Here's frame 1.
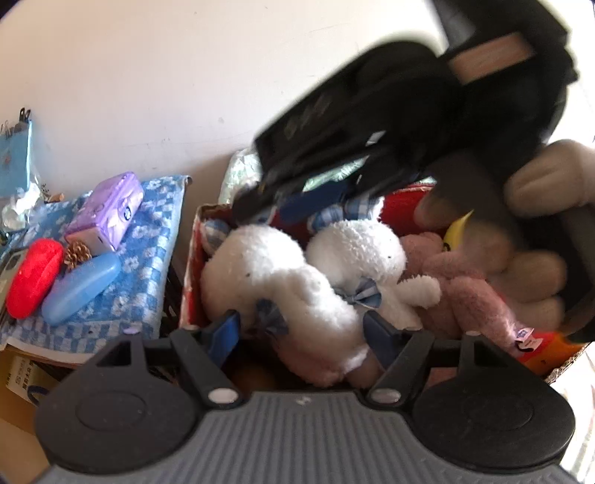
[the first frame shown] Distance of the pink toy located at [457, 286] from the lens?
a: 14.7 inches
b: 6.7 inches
b
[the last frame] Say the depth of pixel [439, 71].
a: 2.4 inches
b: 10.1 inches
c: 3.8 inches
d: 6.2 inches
a
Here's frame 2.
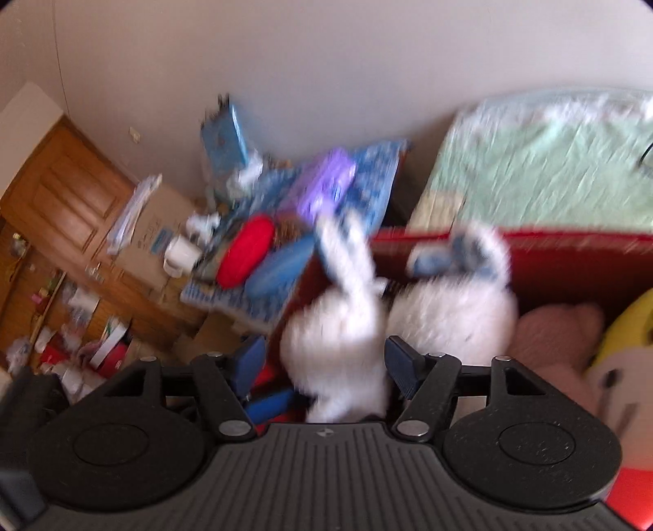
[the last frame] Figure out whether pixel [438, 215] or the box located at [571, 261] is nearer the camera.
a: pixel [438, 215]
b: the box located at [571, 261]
b
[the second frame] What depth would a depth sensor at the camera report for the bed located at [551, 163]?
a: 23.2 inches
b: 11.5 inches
b
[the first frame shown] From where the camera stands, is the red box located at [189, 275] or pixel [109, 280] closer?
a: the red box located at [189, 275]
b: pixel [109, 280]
a
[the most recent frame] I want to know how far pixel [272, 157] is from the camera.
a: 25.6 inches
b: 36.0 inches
b
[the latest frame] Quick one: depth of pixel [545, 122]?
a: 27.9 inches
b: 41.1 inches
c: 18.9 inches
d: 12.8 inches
d
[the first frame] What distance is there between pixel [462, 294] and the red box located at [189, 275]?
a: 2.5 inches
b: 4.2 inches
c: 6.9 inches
c
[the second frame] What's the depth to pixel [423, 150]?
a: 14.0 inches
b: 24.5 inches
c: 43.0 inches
b
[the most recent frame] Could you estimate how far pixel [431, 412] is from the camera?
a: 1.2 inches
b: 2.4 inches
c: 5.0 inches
b
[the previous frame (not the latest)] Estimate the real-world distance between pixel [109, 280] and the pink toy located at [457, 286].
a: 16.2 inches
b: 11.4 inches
a
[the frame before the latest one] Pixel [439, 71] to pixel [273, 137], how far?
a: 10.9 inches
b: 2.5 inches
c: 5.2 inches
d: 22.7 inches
b
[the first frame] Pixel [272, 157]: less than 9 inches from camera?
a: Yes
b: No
a
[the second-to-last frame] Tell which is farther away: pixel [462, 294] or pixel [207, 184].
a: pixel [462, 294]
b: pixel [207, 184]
b
